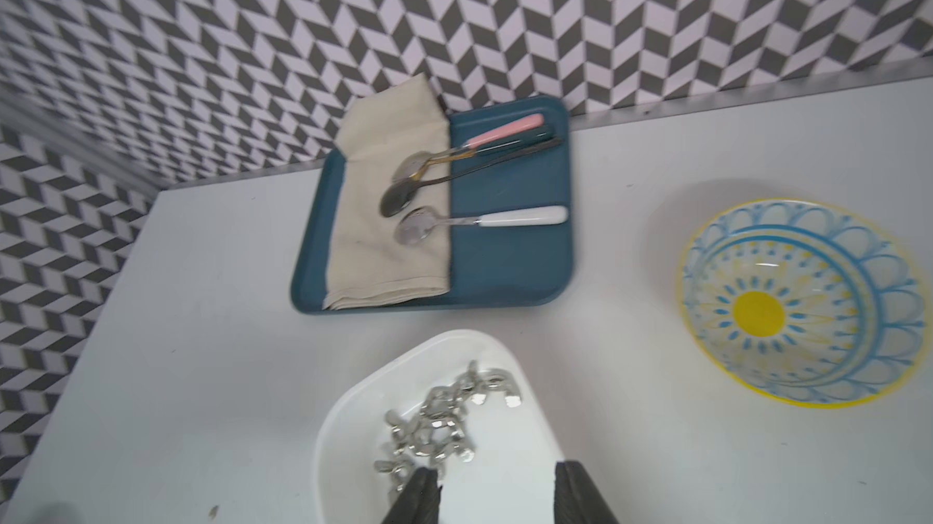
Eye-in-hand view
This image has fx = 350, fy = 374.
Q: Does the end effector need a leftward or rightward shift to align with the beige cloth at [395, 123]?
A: left
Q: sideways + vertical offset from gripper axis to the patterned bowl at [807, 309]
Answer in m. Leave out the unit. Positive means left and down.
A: -0.227, 0.038
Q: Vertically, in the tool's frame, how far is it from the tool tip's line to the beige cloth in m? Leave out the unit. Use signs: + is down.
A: -0.052
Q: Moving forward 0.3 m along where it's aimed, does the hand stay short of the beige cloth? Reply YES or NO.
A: YES
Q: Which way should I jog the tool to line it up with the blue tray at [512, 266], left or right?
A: right
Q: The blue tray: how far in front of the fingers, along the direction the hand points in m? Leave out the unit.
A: 0.226
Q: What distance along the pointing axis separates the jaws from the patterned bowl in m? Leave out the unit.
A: 0.140
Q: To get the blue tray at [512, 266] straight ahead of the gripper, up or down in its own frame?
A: down
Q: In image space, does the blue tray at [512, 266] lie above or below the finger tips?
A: above
